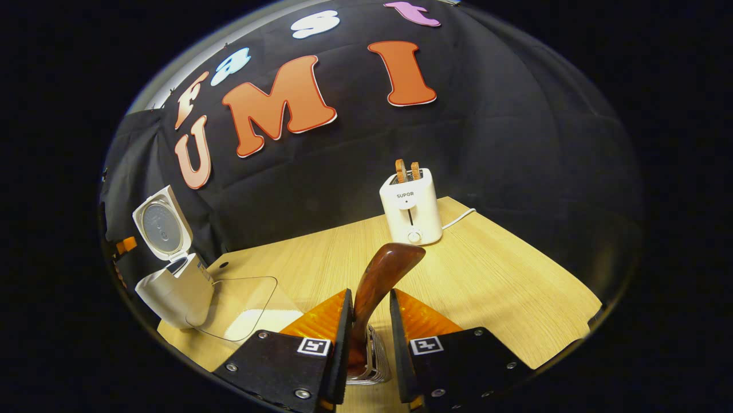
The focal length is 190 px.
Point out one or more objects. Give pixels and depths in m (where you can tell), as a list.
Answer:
- metal chopstick holder (373,364)
- table (493,299): 0.204 m
- wooden spoon (381,275): 0.108 m
- clear container (240,310)
- rice cooker (172,287)
- toaster (410,209): 0.377 m

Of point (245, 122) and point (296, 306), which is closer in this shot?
point (296, 306)

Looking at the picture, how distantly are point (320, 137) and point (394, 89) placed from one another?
27.7cm

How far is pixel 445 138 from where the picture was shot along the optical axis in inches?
19.80

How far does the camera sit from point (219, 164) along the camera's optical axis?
0.50m

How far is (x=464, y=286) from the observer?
255 mm

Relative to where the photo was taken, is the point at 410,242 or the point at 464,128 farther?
the point at 464,128

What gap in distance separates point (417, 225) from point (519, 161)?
16.72 inches

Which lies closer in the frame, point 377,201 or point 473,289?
point 473,289

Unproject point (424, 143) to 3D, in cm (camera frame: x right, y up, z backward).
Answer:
(17.6, 23.9, -51.3)

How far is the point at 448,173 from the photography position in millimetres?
570

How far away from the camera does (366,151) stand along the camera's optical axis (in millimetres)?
522

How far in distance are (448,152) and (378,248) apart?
0.41 m

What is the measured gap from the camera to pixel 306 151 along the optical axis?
507 millimetres

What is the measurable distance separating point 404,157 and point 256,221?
610 millimetres

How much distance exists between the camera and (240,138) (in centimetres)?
45.8

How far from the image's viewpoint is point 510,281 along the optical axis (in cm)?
21.7

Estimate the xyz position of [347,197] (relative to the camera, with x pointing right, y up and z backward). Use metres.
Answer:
(-0.067, 0.053, -0.601)
